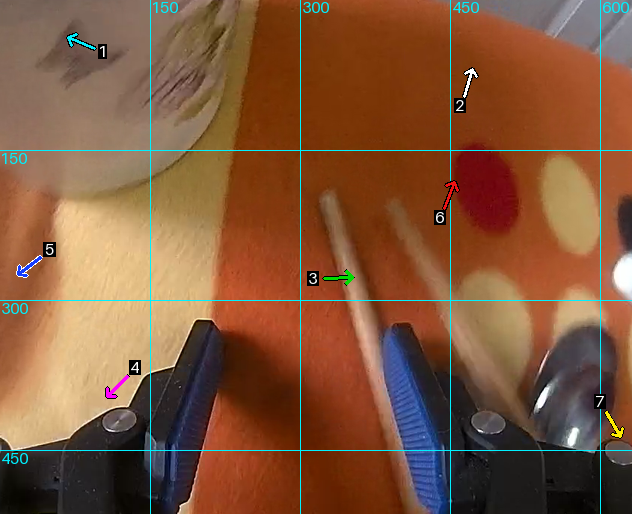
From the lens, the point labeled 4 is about 0.117 m away.
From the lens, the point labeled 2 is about 0.175 m away.
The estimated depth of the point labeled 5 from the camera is 0.122 m.
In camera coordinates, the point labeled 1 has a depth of 0.064 m.
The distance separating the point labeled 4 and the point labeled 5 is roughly 0.048 m.
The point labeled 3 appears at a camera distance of 0.138 m.
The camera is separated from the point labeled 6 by 0.156 m.
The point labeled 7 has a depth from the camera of 0.137 m.
